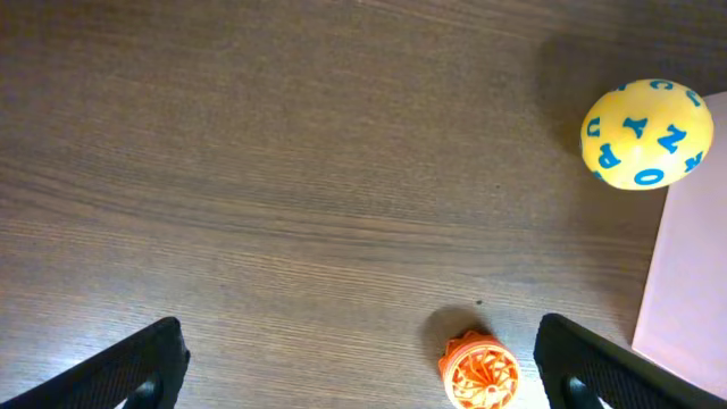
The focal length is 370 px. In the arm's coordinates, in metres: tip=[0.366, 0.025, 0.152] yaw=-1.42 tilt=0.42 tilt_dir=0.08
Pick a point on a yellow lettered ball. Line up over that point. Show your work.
Yellow lettered ball: pixel (648, 131)
Spot straight below the gripper: (356, 243)
Offset right in the picture ≈ 0.159 m
Offset up in the picture ≈ 0.071 m
Picture right, in the arm's axes = (cos(yaw), sin(yaw)) = (cos(-1.42), sin(-1.42)) = (0.150, -0.989)
Picture up, in the arm's axes = (-sin(yaw), cos(yaw)) = (0.989, 0.150)
Move = offset right * picture right + offset up * picture up = 0.159 * (0.150, -0.989) + 0.071 * (0.989, 0.150) = (0.094, -0.147) m
Goal = tip + move = (0.366, 0.025) + (0.094, -0.147) = (0.460, -0.122) m
Distance to move = sqrt(0.094^2 + (-0.147)^2) = 0.174 m
Lined up before moving (within 0.02 m)? 0.174 >= 0.02, so no
